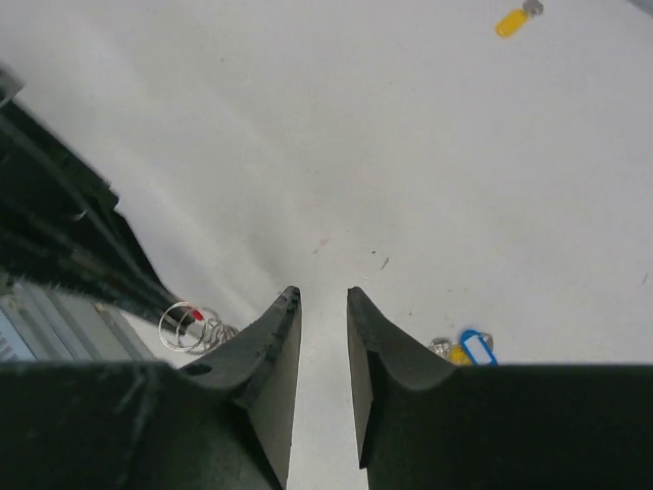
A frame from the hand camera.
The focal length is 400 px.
Is it pixel (146, 69) or pixel (413, 321) that's closer to the camera?
Answer:
Pixel (413, 321).
the depth at pixel (100, 404)?
Answer:
About 0.032 m.
Can you estimate how far pixel (413, 321) is from pixel (146, 69)?
Answer:
About 0.437 m.
nearer the camera? pixel (0, 151) or pixel (360, 322)
Answer:
Pixel (360, 322).
What's the camera depth reading for pixel (468, 67)?
Answer:
About 0.477 m.
Depth reading at pixel (62, 210)?
Answer:
About 0.160 m.
How far does pixel (100, 404) sit from pixel (0, 151)?
Answer:
About 0.150 m.
